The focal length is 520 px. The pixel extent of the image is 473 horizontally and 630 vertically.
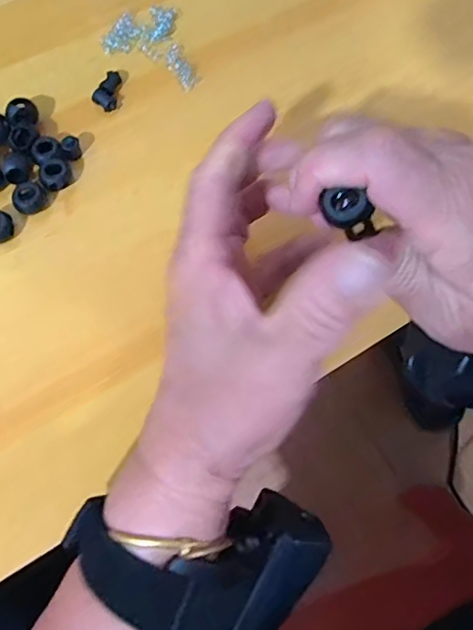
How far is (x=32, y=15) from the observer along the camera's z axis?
0.955ft

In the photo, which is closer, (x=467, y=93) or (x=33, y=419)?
(x=33, y=419)

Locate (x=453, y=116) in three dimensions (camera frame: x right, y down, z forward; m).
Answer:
(0.128, -0.119, 0.305)

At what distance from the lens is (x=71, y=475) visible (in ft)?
0.800

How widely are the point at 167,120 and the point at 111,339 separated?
0.129 meters

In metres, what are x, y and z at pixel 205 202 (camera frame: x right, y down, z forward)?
(-0.012, -0.042, 0.187)

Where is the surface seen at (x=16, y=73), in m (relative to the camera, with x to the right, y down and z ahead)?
(-0.131, -0.143, 0.281)

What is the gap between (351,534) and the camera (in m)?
0.722

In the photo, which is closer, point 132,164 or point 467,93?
point 132,164

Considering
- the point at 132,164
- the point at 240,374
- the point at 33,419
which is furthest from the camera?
the point at 132,164

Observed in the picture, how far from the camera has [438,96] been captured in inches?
12.15

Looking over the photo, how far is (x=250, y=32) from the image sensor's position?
30.6 cm

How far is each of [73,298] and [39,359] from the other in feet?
0.110

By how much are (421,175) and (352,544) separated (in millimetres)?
656

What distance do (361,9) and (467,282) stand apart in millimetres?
238

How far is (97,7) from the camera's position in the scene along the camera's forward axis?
296mm

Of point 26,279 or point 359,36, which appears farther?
point 359,36

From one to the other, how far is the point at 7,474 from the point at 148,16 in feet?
0.874

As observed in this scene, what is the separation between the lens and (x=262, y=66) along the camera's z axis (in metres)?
0.301

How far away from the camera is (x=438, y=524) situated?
2.025 feet

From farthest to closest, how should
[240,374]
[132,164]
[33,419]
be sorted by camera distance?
[132,164] → [33,419] → [240,374]

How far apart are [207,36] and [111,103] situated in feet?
0.256

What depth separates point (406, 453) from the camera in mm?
720
